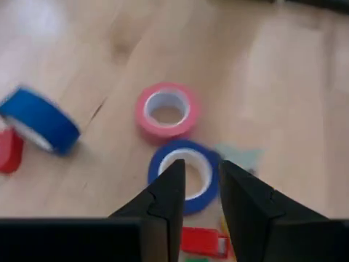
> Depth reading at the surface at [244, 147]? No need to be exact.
24 centimeters.
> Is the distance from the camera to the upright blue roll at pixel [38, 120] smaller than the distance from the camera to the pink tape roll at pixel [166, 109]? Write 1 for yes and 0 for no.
1
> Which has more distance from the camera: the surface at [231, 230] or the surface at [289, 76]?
The surface at [289, 76].
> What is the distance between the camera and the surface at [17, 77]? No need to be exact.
26 centimeters.
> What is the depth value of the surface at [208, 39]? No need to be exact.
31 centimeters.
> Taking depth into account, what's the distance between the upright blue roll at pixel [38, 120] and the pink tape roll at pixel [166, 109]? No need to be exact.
12 centimeters.
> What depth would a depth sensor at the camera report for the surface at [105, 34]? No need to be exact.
30 centimeters.
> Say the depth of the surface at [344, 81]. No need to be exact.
29 centimeters.
